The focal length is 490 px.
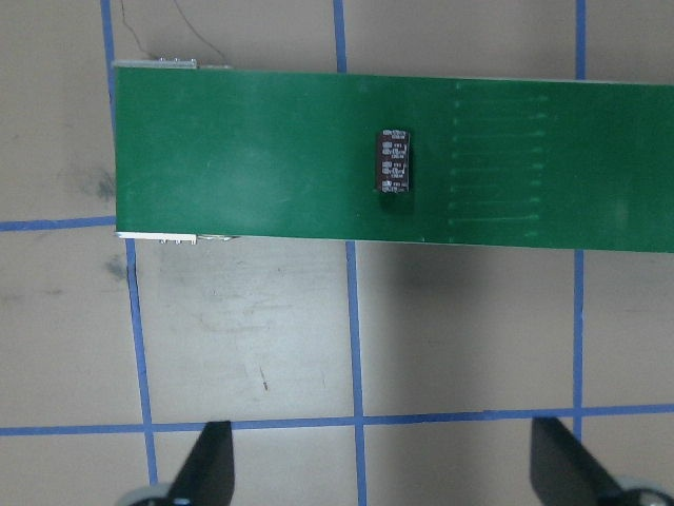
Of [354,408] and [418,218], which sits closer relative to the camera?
[418,218]

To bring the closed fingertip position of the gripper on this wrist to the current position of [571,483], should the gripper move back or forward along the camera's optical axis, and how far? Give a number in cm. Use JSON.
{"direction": "back", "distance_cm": 4.1}

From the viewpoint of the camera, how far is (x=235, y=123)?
44.7 cm

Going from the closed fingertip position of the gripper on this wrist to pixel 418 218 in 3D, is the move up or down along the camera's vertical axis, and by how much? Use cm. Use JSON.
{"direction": "up", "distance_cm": 8.9}

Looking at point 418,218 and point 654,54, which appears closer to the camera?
point 418,218

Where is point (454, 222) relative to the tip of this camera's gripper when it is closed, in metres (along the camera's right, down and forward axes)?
(0.092, -0.085, 0.289)

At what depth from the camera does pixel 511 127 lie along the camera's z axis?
440 mm

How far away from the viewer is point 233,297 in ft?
1.766

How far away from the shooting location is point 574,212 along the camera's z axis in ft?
1.462

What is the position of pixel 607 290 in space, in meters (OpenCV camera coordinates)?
(0.285, 0.041, 0.523)

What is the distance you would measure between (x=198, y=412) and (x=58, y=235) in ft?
0.824

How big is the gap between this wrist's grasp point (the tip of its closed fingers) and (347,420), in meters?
0.410

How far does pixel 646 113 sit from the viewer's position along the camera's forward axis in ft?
1.431

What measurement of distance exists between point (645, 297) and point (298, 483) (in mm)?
435

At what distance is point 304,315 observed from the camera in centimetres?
53.7

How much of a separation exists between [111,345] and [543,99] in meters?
0.516

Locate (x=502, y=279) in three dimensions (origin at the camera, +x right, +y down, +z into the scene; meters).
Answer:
(0.174, 0.030, 0.526)

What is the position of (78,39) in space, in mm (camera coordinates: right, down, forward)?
(-278, -225, 513)

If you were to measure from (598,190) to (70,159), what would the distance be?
53.7 centimetres

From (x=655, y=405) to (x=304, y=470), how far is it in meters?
0.398

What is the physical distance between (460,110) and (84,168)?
1.305 ft

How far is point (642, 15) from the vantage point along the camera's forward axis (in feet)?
1.608

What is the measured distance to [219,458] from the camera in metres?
0.131

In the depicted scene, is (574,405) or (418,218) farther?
(574,405)

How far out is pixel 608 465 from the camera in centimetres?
54.4
